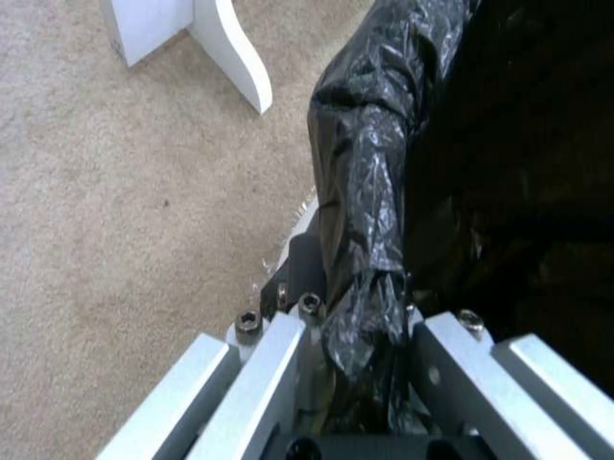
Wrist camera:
Operator: I'd like to know how much farther point 231,54 is than point 15,249 from where the camera is. (in inches)
Robot: 3.8
Operator: Measured from the camera, is point 228,161 farther than point 102,386? Reply YES or NO.
Robot: YES
Operator: Where along the depth axis is point 217,262, counting from the camera (inches)?
Robot: 14.5
Operator: Camera-to-point 208,38 range (inches)?
Robot: 16.7
Operator: Say the depth of point 213,250. (in inches)
Robot: 14.6
Operator: How far from point 228,161 is point 217,262 (inches)?
Robot: 4.1
Operator: How much is the distance from point 102,386 to point 208,38 (inches)?
Robot: 13.4
Operator: Estimate, in the real 3D scene, the distance from point 213,250 to point 231,54. (in inches)
Robot: 7.8
